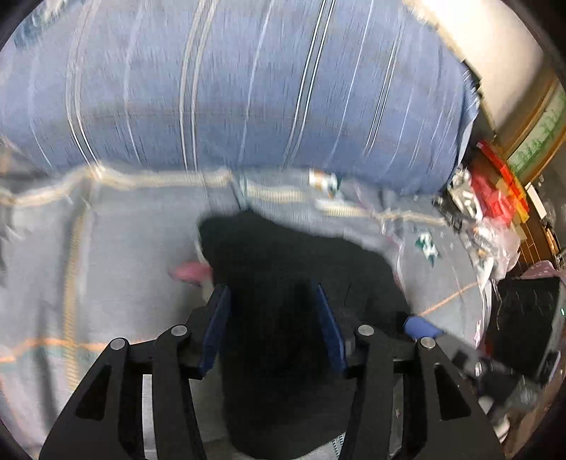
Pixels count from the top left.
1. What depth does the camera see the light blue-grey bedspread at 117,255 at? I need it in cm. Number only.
17.1
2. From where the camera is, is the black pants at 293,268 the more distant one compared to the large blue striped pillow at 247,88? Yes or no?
No
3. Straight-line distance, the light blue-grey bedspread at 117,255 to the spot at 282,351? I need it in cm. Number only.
17.3
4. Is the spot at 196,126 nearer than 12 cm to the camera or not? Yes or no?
No
